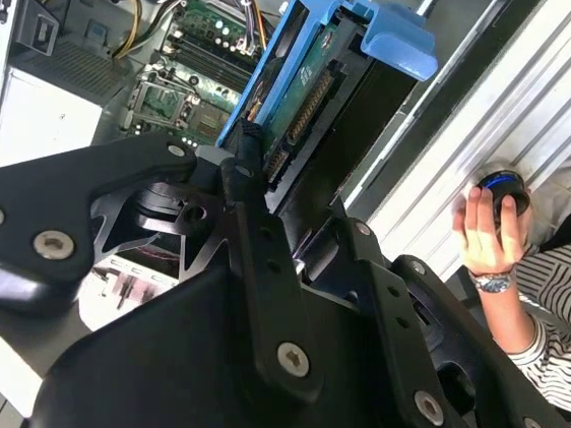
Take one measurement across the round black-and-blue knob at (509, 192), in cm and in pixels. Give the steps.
True span ≈ 4.4 cm
Endpoints: (493, 201), (524, 186)
Span in the image = √((524 - 493)² + (201 - 186)²) = 34 px
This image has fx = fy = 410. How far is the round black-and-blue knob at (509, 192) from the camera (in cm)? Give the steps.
Distance = focal length · true span / span in the image = 410 · 4.4 / 34 = 53.1 cm
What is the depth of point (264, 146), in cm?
14.6
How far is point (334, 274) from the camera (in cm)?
11.7
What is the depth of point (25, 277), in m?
0.06
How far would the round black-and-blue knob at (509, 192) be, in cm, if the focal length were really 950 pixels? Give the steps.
Distance = focal length · true span / span in the image = 950 · 4.4 / 34 = 122.9 cm
